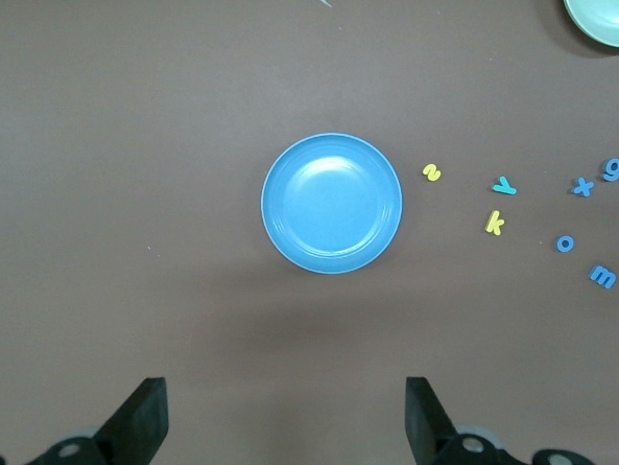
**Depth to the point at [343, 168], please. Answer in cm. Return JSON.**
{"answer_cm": 57.3}

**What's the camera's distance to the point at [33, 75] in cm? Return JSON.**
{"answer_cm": 56.0}

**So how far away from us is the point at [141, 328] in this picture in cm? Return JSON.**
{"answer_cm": 61.4}

